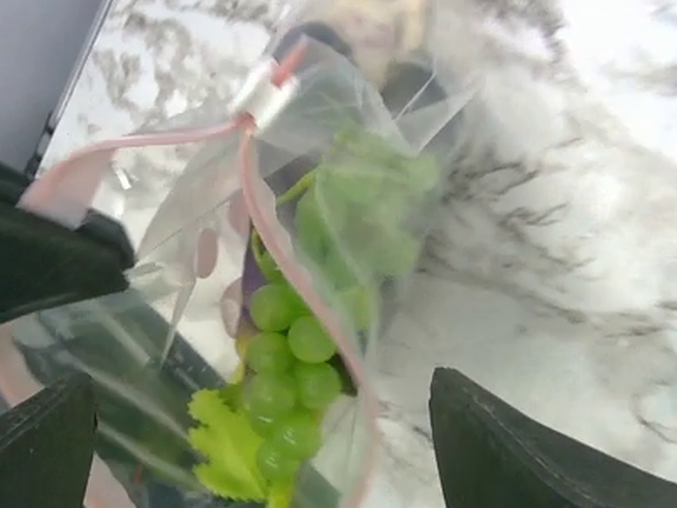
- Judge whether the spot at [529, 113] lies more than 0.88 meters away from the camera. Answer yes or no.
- No
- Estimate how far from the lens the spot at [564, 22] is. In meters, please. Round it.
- About 0.37 meters
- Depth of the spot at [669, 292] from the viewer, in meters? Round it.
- About 0.33 meters
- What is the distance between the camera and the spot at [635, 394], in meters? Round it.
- About 0.34 meters
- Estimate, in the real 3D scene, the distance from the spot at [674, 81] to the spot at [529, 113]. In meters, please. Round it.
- About 0.07 meters
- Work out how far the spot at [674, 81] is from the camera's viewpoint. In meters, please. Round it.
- About 0.34 meters
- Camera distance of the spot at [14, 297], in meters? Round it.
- About 0.17 meters
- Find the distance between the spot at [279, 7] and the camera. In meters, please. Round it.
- About 0.47 meters
